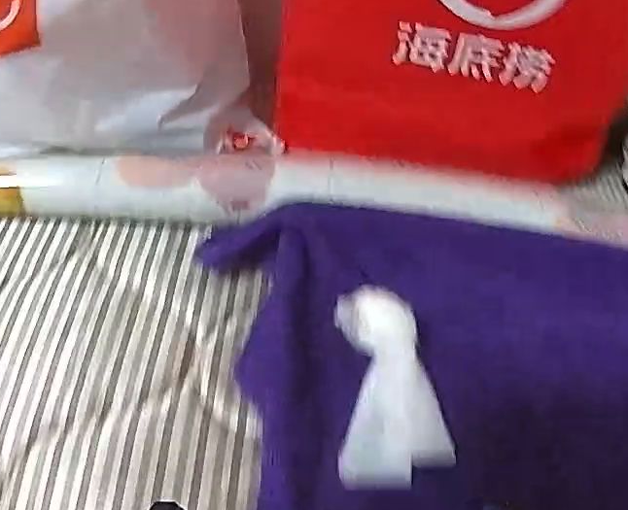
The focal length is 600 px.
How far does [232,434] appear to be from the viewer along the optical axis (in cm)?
25.1

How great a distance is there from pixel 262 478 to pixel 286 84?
0.803ft

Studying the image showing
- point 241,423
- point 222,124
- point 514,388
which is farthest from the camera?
point 222,124

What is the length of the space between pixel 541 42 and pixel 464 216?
123 millimetres

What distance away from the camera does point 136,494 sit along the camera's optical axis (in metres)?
0.225

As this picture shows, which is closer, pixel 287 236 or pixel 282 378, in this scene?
pixel 282 378

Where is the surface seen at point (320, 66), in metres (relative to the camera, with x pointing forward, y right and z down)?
(0.352, 0.003, -0.115)

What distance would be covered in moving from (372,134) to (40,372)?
24.5 cm

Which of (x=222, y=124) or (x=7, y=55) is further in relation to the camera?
(x=222, y=124)

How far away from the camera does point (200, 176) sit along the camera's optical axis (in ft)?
1.028

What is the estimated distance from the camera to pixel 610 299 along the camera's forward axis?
31.8cm

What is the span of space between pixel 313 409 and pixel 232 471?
1.74 inches

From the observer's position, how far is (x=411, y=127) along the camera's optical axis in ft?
1.230

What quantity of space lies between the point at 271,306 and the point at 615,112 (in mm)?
271

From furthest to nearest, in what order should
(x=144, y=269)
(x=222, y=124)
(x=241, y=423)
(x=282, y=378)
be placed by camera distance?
(x=222, y=124) → (x=144, y=269) → (x=241, y=423) → (x=282, y=378)

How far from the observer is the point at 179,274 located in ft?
1.020

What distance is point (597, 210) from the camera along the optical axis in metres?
0.344

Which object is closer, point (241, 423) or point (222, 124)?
point (241, 423)

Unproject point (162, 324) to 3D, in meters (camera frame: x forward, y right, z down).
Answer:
(0.288, -0.075, 0.033)

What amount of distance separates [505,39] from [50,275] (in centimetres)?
28.9

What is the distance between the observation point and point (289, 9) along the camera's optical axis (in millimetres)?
325

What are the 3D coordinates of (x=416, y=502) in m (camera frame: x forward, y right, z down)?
(0.226, 0.042, 0.100)

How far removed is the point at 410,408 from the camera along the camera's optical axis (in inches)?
9.69
